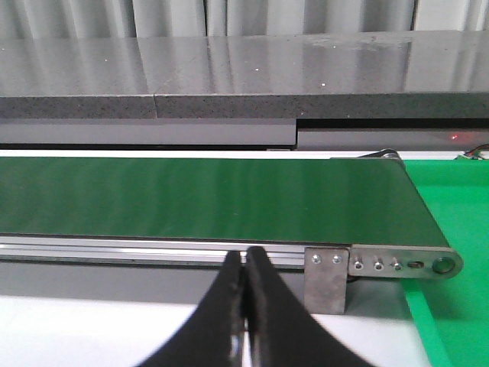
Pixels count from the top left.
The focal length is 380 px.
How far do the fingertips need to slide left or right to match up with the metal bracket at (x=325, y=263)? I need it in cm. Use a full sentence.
To be in line with the metal bracket at (x=325, y=263), the fingertips should slide 6.1 cm to the right.
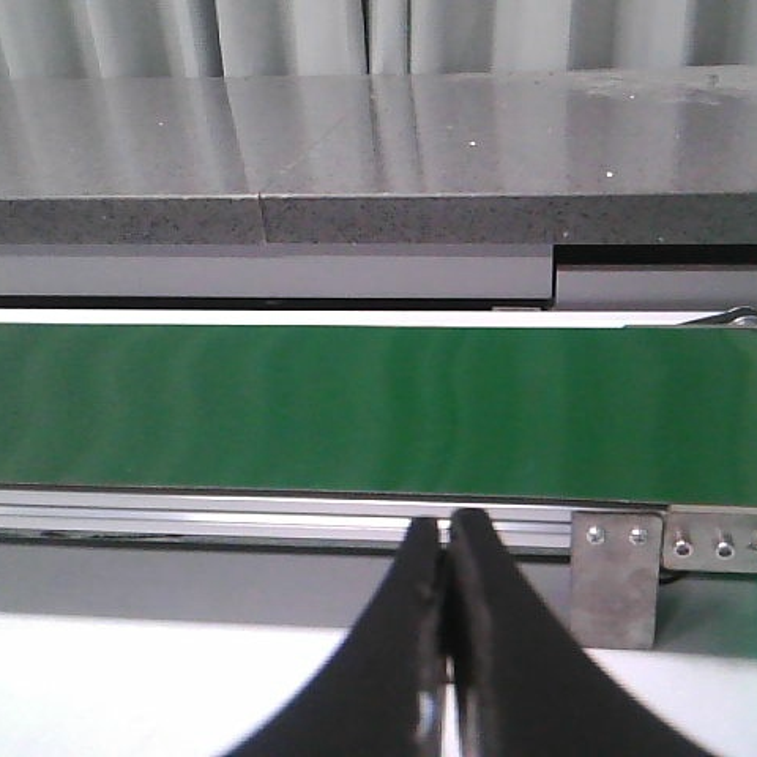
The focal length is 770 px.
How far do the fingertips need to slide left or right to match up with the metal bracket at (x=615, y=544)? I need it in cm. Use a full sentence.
To be in line with the metal bracket at (x=615, y=544), the fingertips should slide 6.2 cm to the right.
